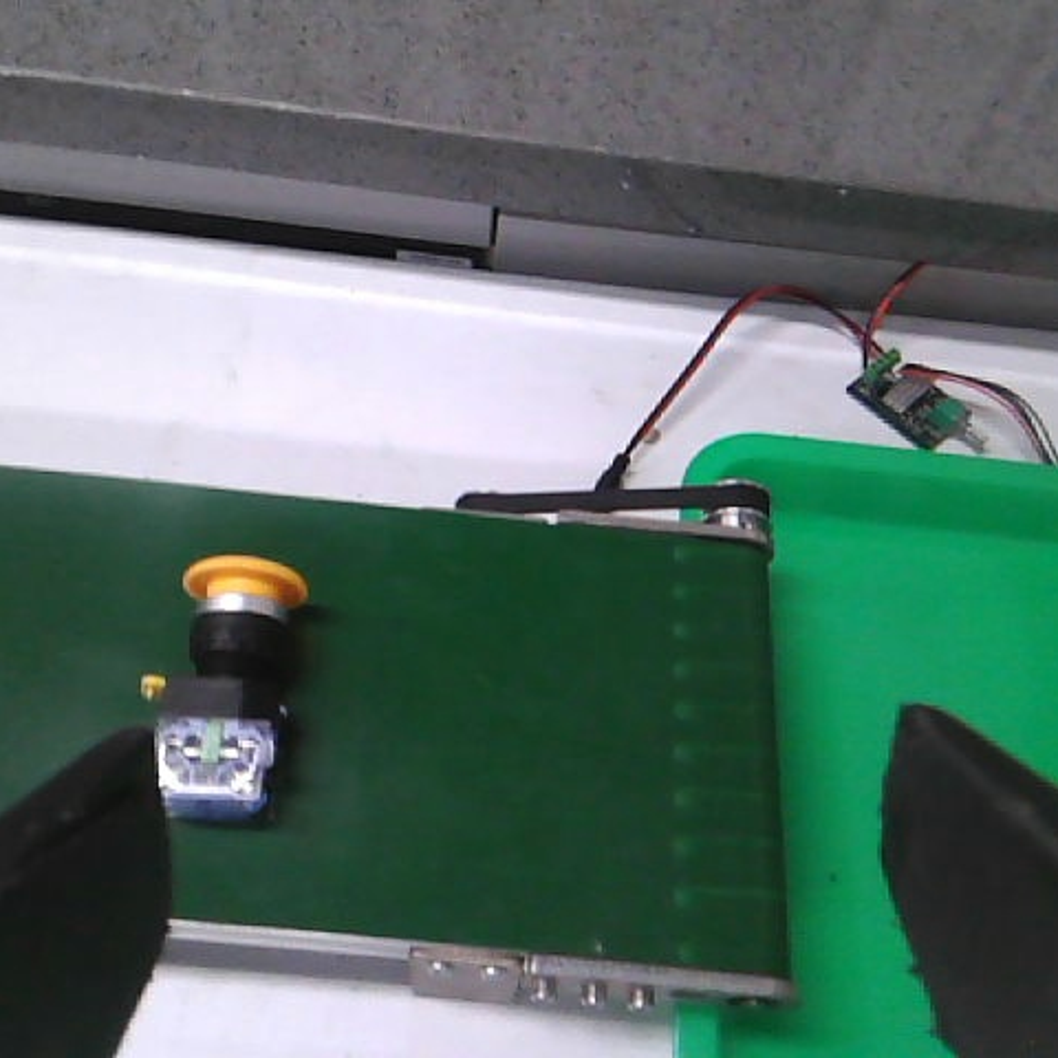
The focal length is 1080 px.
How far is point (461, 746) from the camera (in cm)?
34.1
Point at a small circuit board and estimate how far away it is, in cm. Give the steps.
Location: (913, 406)
Opposite edges: (867, 368), (954, 436)
Size in pixels = sqrt((954 - 867)^2 + (436 - 368)^2) = 110 px
Actual size: about 5.0 cm
Distance = focal length * actual size / size in pixels = 1080 * 5.0 / 110 = 49.1 cm
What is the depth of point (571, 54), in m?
0.489
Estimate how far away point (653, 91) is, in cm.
48.0
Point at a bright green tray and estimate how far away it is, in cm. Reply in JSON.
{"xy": [1045, 605], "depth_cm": 45.9}
